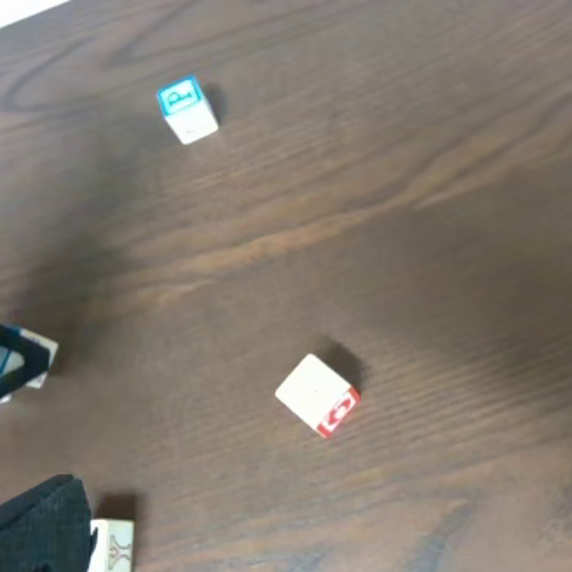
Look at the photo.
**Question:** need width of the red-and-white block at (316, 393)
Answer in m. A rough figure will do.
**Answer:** 0.04

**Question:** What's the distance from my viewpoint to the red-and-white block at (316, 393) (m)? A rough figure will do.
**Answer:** 0.30

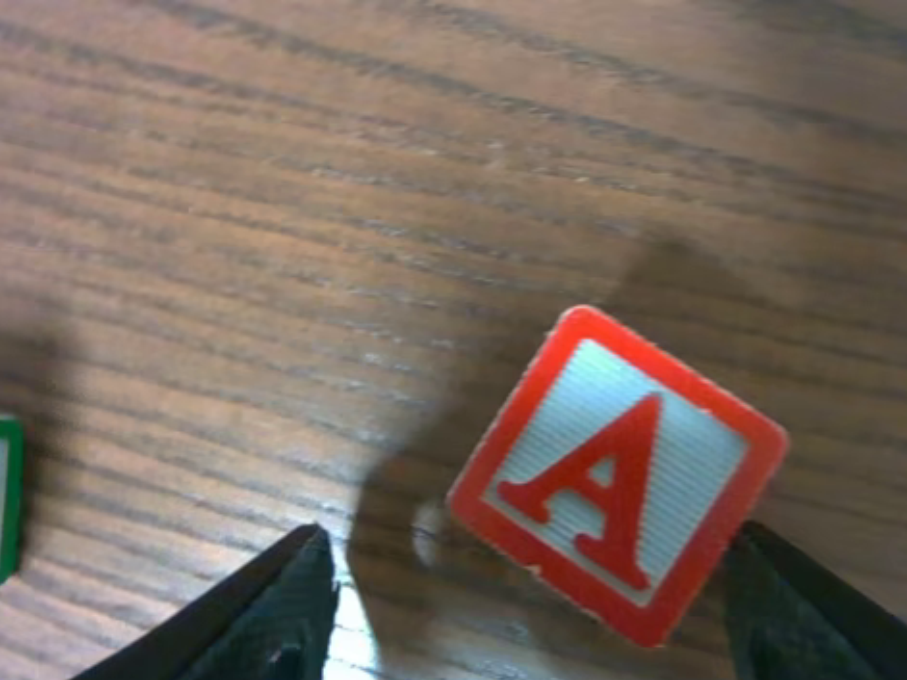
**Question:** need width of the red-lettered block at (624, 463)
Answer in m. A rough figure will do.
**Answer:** 0.03

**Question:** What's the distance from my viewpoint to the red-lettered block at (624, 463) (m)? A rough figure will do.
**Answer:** 0.07

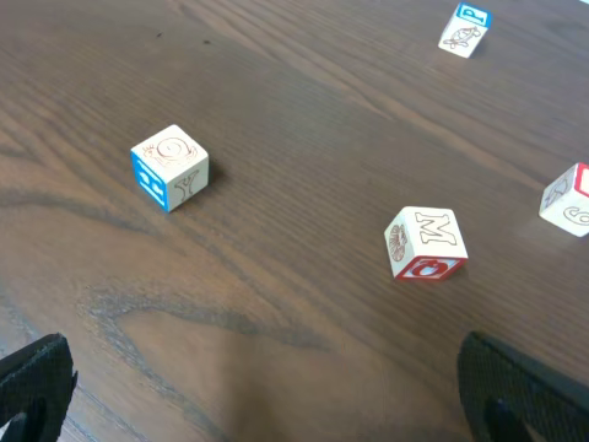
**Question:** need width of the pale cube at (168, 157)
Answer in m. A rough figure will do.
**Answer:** 0.04

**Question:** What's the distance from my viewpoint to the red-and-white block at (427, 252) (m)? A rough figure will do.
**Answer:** 0.20

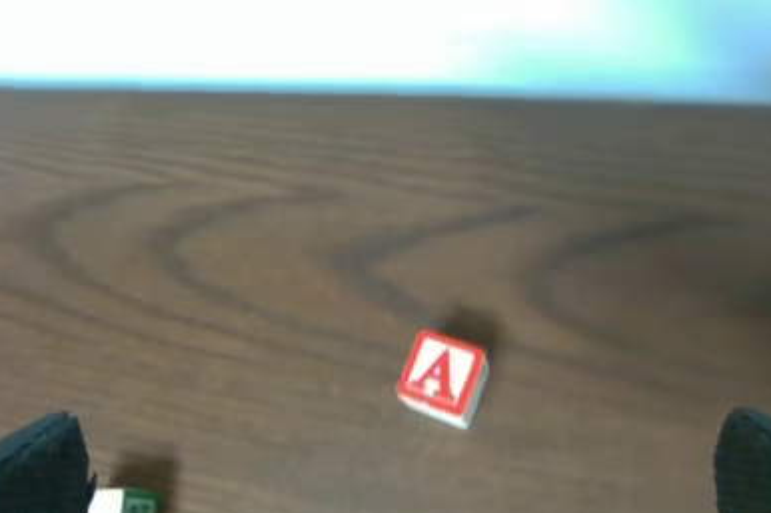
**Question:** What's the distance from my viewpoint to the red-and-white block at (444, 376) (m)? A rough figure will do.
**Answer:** 0.27

